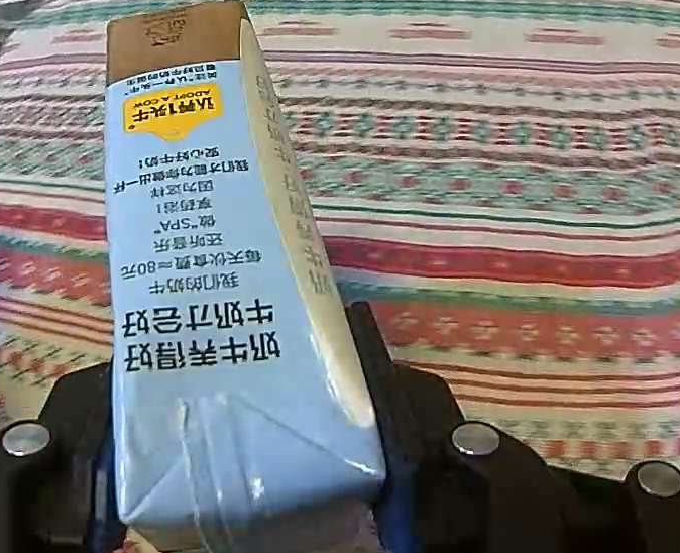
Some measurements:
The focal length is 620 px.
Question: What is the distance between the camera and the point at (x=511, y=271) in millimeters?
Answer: 224 millimeters

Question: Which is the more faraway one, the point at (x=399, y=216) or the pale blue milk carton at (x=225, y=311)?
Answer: the point at (x=399, y=216)

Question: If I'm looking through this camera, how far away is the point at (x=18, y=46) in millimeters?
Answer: 348 millimeters

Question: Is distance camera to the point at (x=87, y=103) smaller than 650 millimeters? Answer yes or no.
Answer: yes

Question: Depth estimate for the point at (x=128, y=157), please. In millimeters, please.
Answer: 105 millimeters

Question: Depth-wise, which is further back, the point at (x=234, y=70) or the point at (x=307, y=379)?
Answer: the point at (x=234, y=70)

